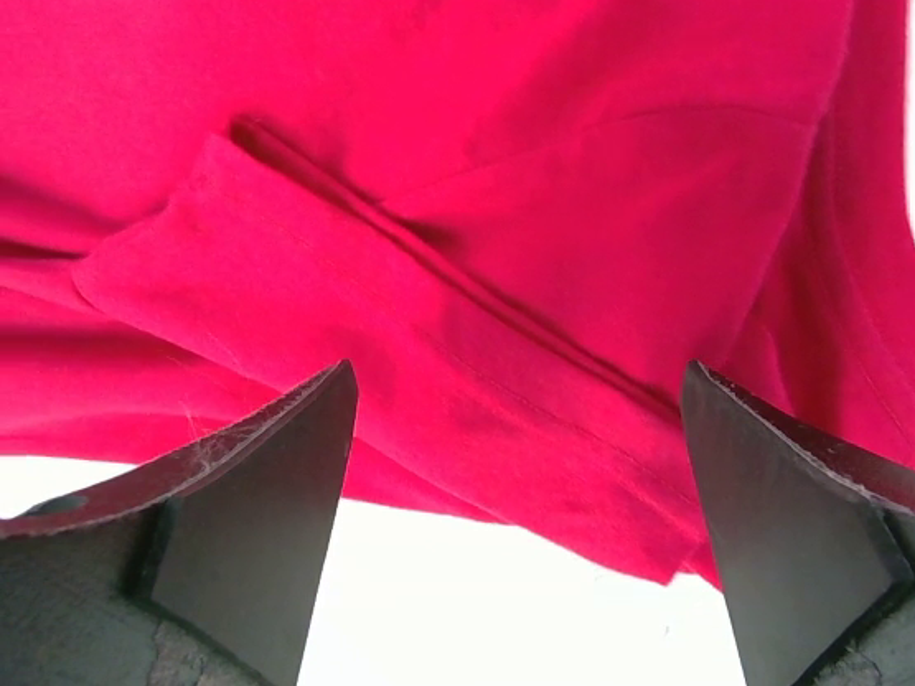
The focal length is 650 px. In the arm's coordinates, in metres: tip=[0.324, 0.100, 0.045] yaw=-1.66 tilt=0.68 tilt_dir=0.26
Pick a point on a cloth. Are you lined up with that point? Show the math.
Cloth: pixel (525, 155)
Where the gripper would land if it went straight down: (546, 344)
Error right in the image ≈ -0.007 m
Error up in the image ≈ 0.051 m
Image right, in the arm's axes = (cos(yaw), sin(yaw)) = (cos(-1.66), sin(-1.66)) = (-0.089, -0.996)
Image up, in the arm's axes = (-sin(yaw), cos(yaw)) = (0.996, -0.089)
Move = error right × image right + error up × image up = -0.007 × (-0.089, -0.996) + 0.051 × (0.996, -0.089) = (0.051, 0.002) m
Goal = tip + move = (0.324, 0.100) + (0.051, 0.002) = (0.375, 0.102) m
Distance to move = √(0.051² + 0.002²) = 0.051 m
Lined up (within 0.02 m)? 0.051 ≥ 0.02, so no
